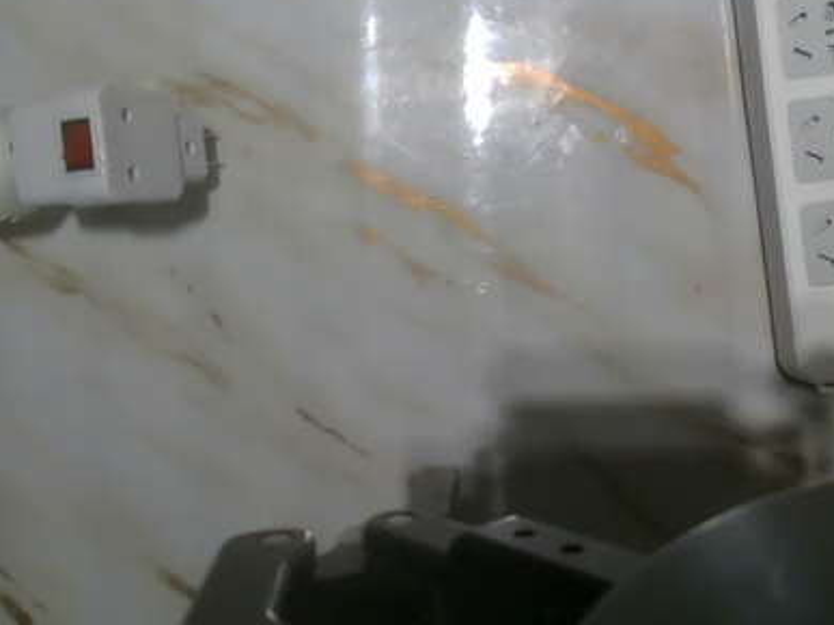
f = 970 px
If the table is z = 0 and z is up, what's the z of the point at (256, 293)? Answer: It's 0 centimeters up.
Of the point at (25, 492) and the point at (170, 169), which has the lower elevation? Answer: It's the point at (25, 492).
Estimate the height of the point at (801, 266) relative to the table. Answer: Its height is 3 centimeters.
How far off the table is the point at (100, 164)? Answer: Its height is 8 centimeters.
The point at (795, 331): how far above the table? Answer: Its height is 3 centimeters.
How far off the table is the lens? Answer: It's 43 centimeters up.
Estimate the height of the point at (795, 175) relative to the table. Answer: Its height is 3 centimeters.
